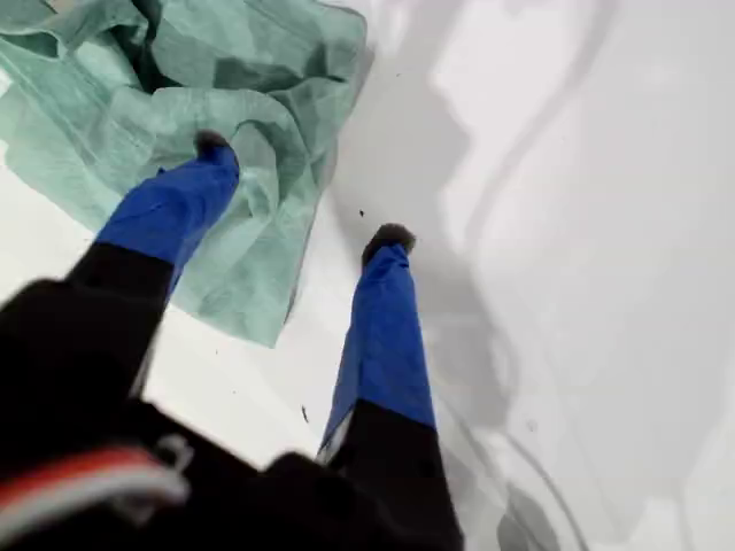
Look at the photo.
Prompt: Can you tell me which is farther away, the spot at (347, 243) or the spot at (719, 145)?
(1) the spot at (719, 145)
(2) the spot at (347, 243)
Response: (2) the spot at (347, 243)

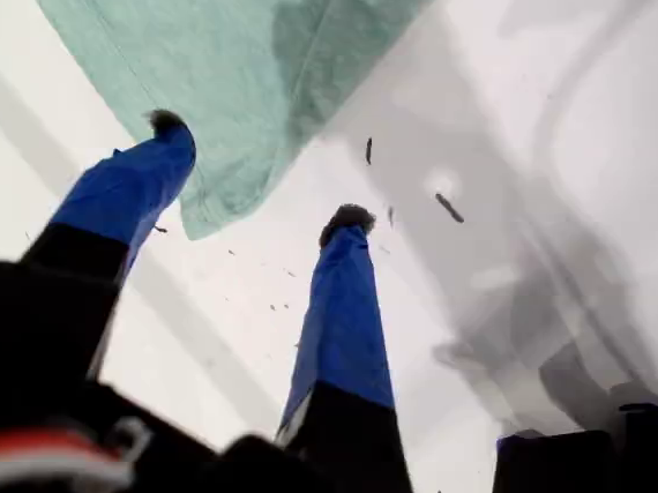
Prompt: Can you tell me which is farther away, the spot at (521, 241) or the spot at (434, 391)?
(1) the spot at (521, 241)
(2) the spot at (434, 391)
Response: (2) the spot at (434, 391)

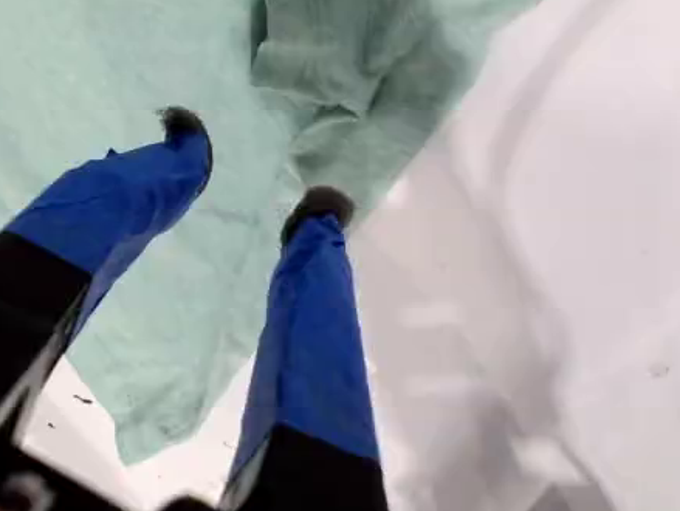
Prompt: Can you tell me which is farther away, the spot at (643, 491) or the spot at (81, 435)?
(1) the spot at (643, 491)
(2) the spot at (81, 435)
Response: (2) the spot at (81, 435)

